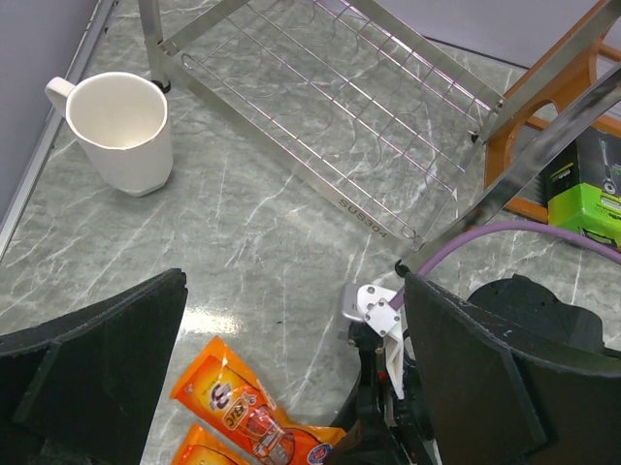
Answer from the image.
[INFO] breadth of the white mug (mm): 86
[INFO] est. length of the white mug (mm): 121
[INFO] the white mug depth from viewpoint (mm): 375
